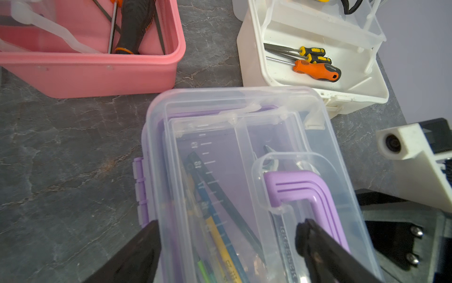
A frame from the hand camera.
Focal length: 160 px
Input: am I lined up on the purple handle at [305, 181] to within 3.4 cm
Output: no
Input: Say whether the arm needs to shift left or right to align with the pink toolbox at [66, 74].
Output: left
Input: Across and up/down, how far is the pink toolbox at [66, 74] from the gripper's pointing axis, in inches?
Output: left: 5.7 in; up: 2.9 in
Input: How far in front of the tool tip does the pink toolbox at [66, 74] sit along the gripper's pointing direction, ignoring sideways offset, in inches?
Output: around 3.5 in
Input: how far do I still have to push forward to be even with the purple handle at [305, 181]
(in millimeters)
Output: around 30 mm
